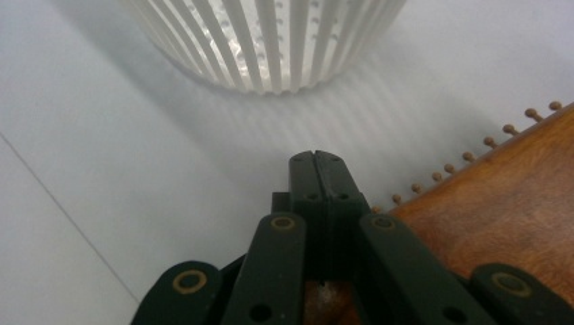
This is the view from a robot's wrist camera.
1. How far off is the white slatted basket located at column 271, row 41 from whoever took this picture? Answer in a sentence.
The camera is separated from the white slatted basket located at column 271, row 41 by 3.3 in.
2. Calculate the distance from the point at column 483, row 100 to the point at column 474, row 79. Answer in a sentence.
Measured in 3D, the distance from the point at column 483, row 100 to the point at column 474, row 79 is 0.4 in.
